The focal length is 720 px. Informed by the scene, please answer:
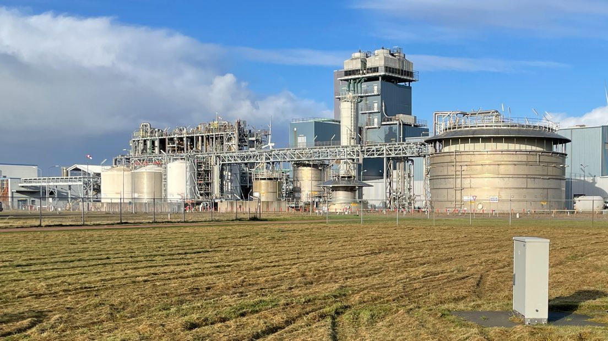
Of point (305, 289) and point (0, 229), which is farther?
point (0, 229)

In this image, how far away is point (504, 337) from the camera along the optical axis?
1259 cm

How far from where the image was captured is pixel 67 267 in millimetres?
22172

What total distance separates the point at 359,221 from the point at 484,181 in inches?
978

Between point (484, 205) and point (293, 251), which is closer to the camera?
point (293, 251)

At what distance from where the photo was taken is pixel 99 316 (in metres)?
14.0

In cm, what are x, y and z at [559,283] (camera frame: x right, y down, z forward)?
(703, 311, 1964)

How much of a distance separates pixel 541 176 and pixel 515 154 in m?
3.92

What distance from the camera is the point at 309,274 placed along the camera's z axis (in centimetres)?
2069

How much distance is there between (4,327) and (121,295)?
12.8 ft

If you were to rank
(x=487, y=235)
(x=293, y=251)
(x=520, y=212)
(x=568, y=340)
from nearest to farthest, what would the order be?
(x=568, y=340) → (x=293, y=251) → (x=487, y=235) → (x=520, y=212)

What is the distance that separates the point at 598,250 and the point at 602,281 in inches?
422

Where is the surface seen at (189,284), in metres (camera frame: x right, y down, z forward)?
(-2.99, 2.98, 18.62)

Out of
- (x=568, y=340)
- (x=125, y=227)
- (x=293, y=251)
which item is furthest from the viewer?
(x=125, y=227)

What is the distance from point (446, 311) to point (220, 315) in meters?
4.70

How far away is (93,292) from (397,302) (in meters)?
7.24

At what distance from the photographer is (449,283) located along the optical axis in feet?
63.8

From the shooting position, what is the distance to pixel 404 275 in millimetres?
20906

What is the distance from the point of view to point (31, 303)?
15539mm

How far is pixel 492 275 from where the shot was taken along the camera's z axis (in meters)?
21.2

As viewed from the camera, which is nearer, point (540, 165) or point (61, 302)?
point (61, 302)

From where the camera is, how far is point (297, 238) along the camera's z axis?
3612 cm

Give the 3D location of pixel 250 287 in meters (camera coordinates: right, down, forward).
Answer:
(-1.35, 2.99, 18.17)
